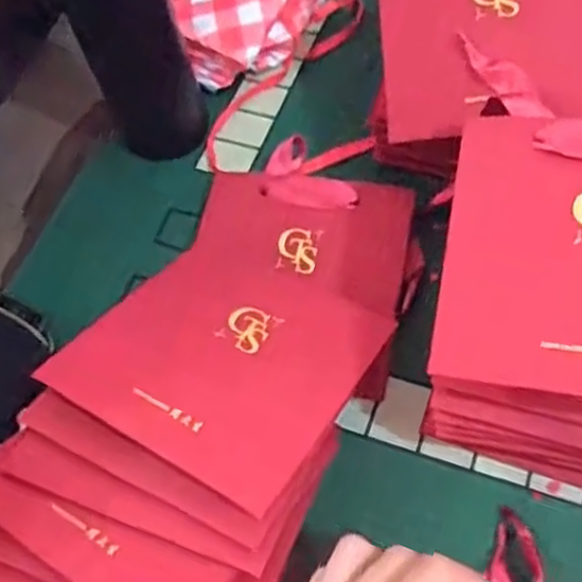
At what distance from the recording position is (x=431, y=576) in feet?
1.014

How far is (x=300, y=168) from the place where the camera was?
508mm

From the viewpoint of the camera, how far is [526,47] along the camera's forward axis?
16.87 inches

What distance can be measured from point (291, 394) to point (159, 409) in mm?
66

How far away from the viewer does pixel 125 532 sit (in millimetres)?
348

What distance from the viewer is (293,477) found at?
1.160 ft

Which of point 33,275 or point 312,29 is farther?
point 312,29

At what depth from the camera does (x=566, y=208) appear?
1.123 ft

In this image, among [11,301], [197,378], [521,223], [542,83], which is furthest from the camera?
[11,301]

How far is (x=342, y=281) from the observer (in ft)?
1.504

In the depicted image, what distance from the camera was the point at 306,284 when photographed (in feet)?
1.489

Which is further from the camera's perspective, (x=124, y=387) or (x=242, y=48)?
(x=242, y=48)

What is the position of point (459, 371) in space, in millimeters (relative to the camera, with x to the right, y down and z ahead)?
(76, 36, 326)

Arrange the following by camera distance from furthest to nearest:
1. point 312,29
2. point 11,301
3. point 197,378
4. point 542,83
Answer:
point 312,29 → point 11,301 → point 542,83 → point 197,378

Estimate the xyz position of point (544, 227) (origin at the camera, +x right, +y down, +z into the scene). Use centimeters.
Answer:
(12.1, -3.0, 34.2)

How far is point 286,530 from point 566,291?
0.577ft

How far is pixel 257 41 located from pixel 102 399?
303mm

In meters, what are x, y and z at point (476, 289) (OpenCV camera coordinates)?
(0.087, 0.000, 0.337)

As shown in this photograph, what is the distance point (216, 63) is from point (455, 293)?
11.97 inches

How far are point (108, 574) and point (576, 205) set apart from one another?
0.278 metres

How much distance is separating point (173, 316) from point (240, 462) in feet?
0.325

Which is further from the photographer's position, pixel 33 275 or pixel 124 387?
pixel 33 275

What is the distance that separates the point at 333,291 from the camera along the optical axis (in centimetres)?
45.0
